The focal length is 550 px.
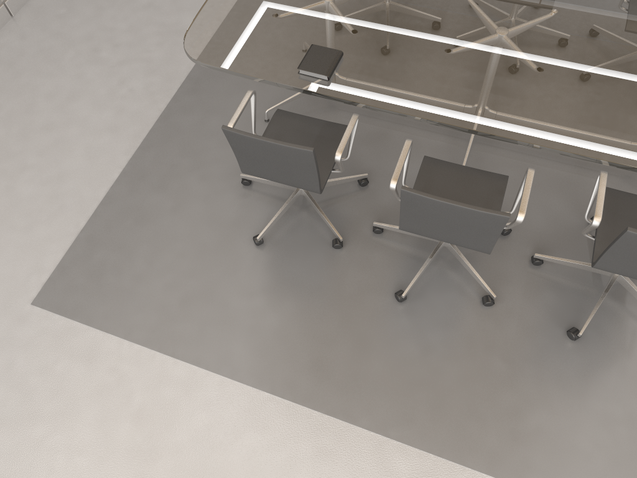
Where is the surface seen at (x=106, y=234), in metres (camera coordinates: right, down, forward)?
(-1.18, -0.03, 3.07)

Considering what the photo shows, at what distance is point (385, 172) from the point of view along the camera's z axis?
3181mm

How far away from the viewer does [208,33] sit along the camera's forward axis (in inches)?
110

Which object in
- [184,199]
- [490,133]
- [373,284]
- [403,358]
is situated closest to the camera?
[490,133]

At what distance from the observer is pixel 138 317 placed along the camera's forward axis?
110 inches

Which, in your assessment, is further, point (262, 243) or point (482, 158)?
point (482, 158)

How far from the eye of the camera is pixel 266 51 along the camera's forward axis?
8.86 feet

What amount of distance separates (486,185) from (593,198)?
453mm

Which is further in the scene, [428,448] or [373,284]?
[373,284]

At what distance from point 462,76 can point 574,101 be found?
0.50 m

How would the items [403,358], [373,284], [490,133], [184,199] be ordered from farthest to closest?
1. [184,199]
2. [373,284]
3. [403,358]
4. [490,133]

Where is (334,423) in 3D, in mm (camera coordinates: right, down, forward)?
(71, 830, 2483)

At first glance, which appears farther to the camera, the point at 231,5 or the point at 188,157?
the point at 188,157

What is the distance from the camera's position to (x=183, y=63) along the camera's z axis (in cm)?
375

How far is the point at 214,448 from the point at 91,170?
72.0 inches

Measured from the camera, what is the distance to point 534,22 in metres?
2.70

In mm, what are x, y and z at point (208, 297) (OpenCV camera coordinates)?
(-564, 302, 2833)

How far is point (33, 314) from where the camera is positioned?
2843mm

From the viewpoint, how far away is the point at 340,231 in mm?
2993

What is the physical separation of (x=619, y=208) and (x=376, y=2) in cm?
155

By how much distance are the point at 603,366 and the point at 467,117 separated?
1303 millimetres

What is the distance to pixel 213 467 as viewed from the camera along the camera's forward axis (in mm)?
2415

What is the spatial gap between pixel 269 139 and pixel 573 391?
1.76m
